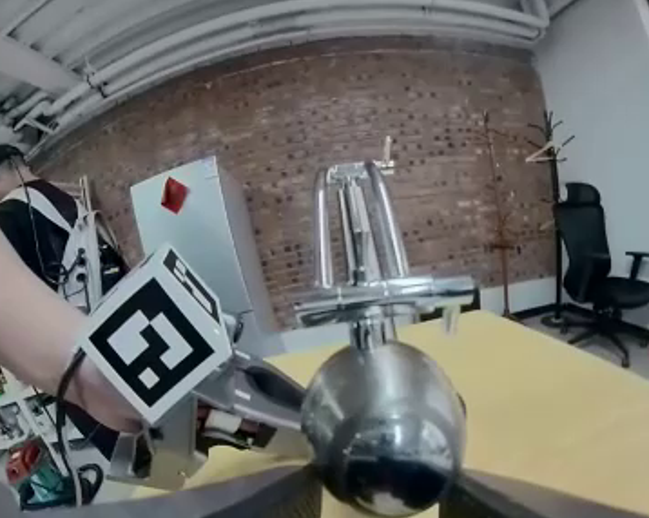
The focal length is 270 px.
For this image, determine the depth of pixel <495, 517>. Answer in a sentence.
That's 0.05 m.
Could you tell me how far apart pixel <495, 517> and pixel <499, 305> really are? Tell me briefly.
Straight line: 2.56 m.
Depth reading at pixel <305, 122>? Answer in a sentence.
That's 2.07 m.
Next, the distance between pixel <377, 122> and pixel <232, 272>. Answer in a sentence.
The distance is about 1.51 m.
